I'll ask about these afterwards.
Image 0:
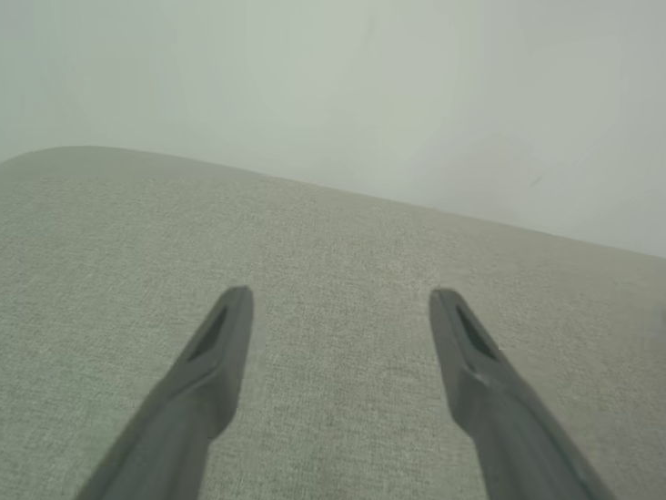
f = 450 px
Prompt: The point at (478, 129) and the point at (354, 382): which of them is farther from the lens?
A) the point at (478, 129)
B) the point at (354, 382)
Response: A

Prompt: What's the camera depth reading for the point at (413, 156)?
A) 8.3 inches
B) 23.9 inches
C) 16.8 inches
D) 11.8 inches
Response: B

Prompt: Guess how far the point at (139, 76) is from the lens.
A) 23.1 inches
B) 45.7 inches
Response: A

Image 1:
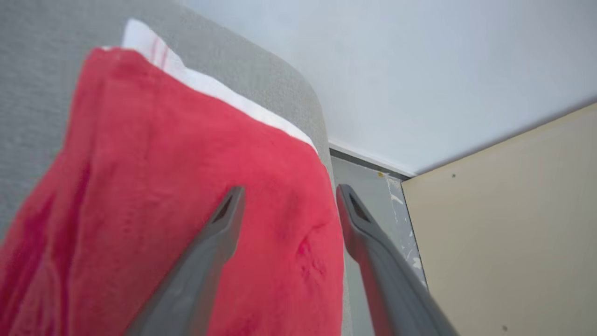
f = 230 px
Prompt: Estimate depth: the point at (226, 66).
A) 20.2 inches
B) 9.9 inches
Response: B

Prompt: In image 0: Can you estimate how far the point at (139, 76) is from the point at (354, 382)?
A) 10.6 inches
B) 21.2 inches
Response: B

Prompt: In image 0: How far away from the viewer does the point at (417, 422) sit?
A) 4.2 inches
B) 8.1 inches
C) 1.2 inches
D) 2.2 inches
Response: B

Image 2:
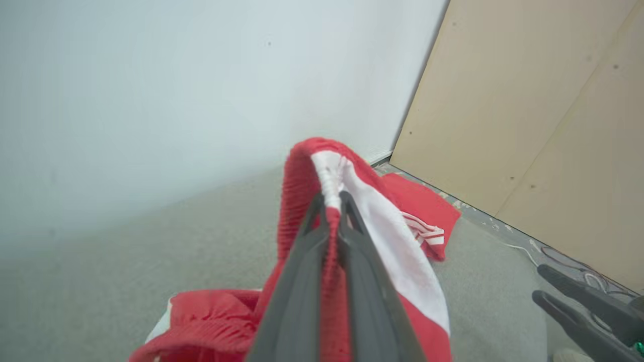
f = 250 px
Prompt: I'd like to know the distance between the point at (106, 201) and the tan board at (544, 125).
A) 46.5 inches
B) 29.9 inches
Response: A

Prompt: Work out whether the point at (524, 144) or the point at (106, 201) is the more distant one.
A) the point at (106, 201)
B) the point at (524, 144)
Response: B

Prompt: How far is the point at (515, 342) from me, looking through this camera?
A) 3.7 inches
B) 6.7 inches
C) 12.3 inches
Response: C

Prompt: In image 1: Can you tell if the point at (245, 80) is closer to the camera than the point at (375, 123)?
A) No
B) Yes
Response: B

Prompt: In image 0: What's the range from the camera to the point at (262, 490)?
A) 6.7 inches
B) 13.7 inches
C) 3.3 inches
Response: A

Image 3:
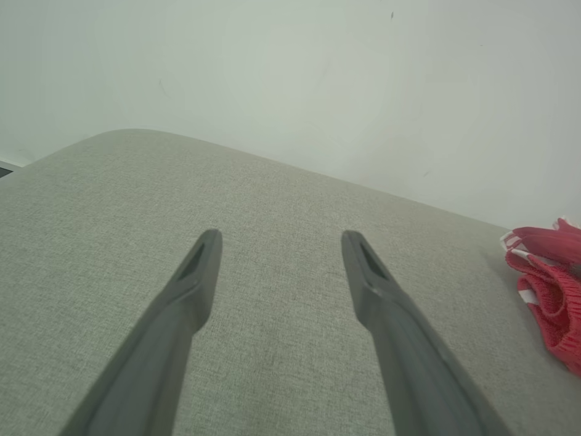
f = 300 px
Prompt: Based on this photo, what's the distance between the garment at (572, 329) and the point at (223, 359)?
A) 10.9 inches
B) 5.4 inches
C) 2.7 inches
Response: A

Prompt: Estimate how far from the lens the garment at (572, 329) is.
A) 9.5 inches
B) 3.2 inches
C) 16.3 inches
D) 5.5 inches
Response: A

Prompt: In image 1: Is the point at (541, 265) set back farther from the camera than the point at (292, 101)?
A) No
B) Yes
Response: B

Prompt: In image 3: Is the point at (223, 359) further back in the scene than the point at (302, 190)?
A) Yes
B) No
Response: B

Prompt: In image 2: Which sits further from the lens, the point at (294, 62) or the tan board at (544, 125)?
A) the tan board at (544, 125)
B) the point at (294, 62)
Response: A

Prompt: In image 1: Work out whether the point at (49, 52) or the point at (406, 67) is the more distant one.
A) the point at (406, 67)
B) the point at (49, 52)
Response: A

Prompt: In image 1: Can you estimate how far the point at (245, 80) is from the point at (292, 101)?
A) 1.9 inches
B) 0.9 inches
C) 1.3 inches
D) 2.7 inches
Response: D

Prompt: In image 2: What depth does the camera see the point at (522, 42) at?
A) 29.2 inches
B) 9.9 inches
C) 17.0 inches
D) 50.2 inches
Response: A

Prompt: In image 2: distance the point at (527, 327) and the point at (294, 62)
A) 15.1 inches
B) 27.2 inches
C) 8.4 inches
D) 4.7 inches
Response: B

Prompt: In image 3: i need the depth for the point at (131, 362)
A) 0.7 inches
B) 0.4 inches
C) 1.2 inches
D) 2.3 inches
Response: D

